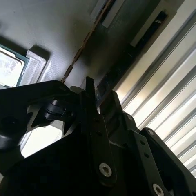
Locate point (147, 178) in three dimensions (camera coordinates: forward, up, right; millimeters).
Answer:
(67, -33, 21)

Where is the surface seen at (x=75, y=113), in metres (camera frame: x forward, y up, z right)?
(0.108, -0.011, -0.015)

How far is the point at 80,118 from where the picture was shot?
0.097m

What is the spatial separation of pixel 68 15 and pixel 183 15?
100mm

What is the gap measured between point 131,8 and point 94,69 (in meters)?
0.059

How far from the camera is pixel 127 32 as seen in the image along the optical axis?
0.140 meters

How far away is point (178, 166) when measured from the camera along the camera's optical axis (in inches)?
3.46

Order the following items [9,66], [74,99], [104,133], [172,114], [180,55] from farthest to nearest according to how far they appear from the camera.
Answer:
[172,114] → [180,55] → [9,66] → [74,99] → [104,133]

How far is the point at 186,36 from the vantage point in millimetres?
152

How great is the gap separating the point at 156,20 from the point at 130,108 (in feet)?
0.321

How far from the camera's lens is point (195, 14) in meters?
0.143

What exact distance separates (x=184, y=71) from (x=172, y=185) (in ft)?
0.403

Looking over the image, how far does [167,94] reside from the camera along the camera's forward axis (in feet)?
0.594

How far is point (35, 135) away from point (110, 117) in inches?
4.70

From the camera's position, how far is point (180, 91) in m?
0.180

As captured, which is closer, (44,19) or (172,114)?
(44,19)

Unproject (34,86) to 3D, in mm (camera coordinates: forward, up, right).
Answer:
(99, 7, -39)

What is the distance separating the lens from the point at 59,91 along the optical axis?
0.108 metres

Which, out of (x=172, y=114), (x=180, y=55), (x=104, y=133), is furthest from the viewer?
(x=172, y=114)

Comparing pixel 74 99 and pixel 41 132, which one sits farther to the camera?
pixel 41 132

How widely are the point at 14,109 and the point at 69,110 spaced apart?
0.126 feet

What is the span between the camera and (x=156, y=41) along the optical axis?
15.2cm

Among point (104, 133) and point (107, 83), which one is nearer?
point (104, 133)
